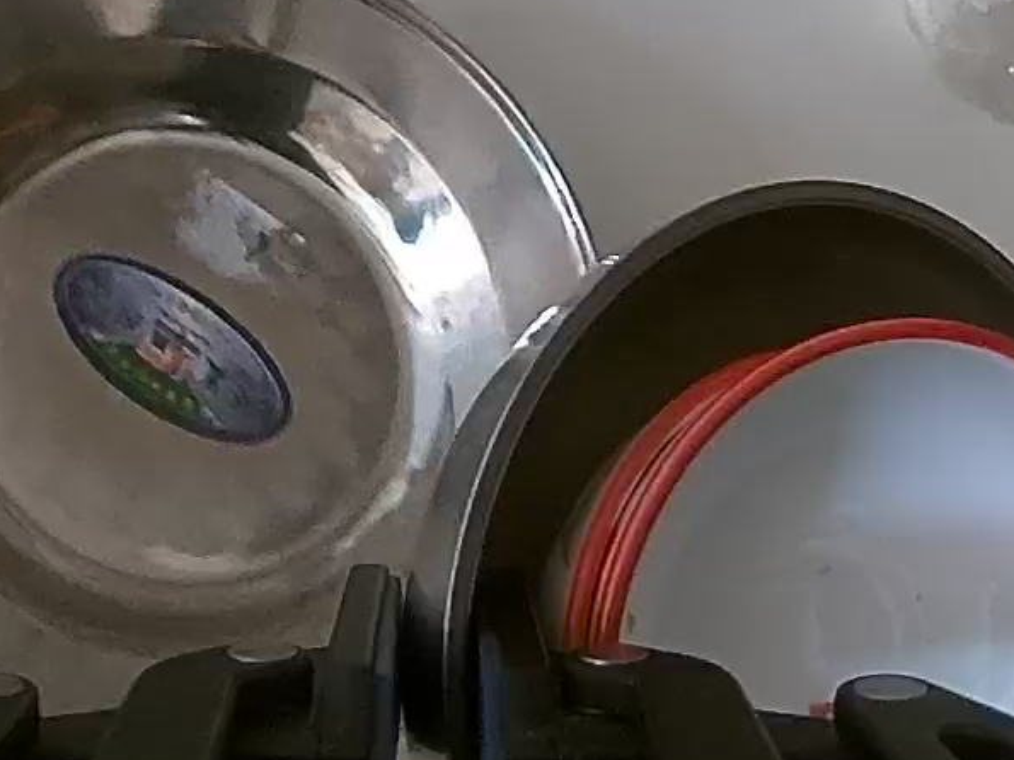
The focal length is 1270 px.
**Does the oval blue label at <157, 338> lie within pixel columns 0 to width / 2?
A. yes
B. no**
A

**If I pad the canvas so the oval blue label at <157, 338> ends up centred, which side needs the extra padding, left or right?
A. left
B. right**
A

